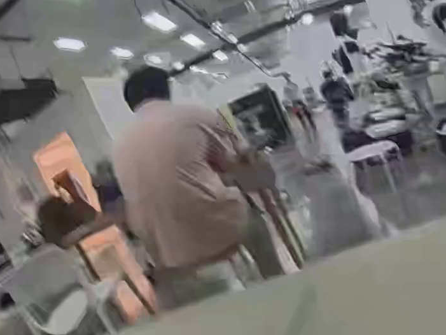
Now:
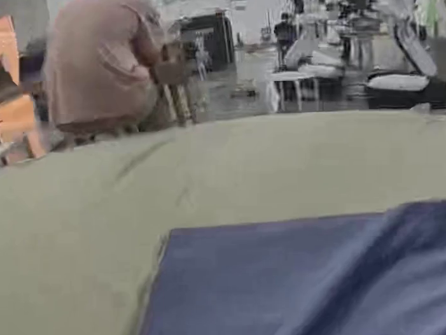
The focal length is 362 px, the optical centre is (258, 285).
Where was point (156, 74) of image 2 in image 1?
[240, 184]
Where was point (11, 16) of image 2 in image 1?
[68, 132]
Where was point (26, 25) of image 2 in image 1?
[85, 138]
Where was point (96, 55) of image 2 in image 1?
[179, 187]
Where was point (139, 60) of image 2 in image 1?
[222, 176]
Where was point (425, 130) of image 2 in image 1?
out of view
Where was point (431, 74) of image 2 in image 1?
out of view
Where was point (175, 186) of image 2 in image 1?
out of view
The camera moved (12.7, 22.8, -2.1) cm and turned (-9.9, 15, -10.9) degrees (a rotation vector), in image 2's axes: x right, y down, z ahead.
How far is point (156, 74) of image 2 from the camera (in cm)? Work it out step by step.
Match in image 1: (240, 184)
Lens distortion: too large to triangulate
Estimated depth ≈ 140.9 cm
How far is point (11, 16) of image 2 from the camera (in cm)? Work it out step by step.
Match in image 1: (68, 132)
Lens distortion: too large to triangulate
Estimated depth ≈ 428.7 cm
